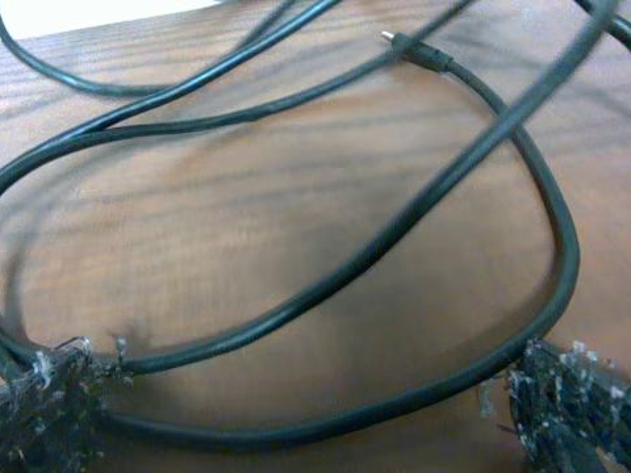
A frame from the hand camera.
Camera distance of the spot at pixel 508,330? I need it in cm. Tell me briefly. Answer: About 10.9 cm.
Let me check the distance from the spot at pixel 330,224 to the spot at pixel 345,158. I need it in cm. Tell me briefly. Answer: It comes to 3.0 cm.
What's the distance between the spot at pixel 521,151 and the spot at pixel 301,259? I need it in cm. Tell me briefly. Answer: Best guess: 8.6 cm.
The spot at pixel 143,427 is how far from the camera? I need it in cm. Tell me briefly. Answer: The depth is 9.5 cm.
What's the length of the vector from the spot at pixel 143,427 to the spot at pixel 508,330? I need it in cm. Tell me briefly. Answer: The distance is about 9.1 cm.
Is the separation between the spot at pixel 330,224 and the camera under 8 cm? Answer: No
Please tell me the depth of the spot at pixel 345,158 as seen from the camera. I need it in cm. Tell me briefly. Answer: Somewhere near 15.1 cm.
